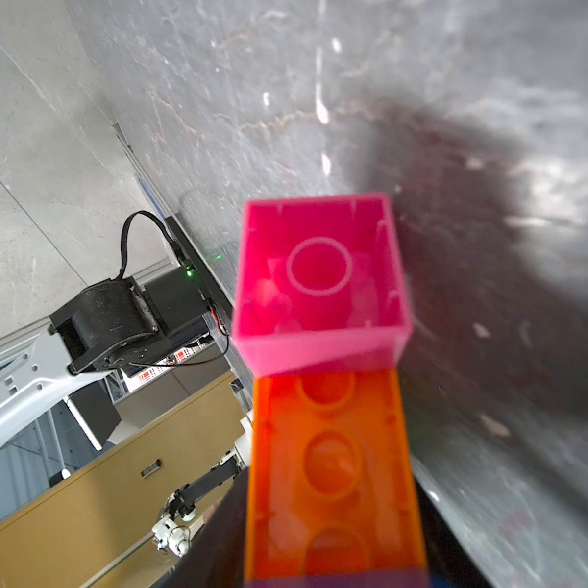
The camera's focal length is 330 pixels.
the pink block at pixel 322,303 from gripper fingertips:
56 mm
fingertips → the orange brick at pixel 332,519:
31 mm
